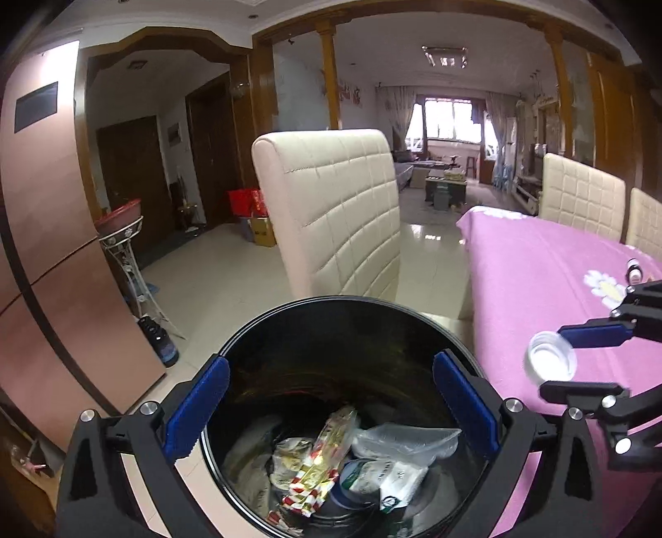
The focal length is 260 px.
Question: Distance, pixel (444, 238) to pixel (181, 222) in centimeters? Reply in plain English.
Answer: I'd say 364.5 centimetres.

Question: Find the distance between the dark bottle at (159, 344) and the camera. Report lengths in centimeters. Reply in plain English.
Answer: Maybe 113.5 centimetres.

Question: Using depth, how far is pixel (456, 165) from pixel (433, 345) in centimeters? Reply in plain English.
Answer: approx 440.5 centimetres

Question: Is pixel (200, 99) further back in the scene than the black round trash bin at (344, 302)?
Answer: Yep

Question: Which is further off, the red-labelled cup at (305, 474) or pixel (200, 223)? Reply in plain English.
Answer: I don't see the red-labelled cup anywhere in the frame.

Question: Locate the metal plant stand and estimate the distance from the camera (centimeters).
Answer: (120, 232), 96.1 centimetres

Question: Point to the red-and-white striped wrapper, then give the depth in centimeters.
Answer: (319, 476), 24.1 centimetres

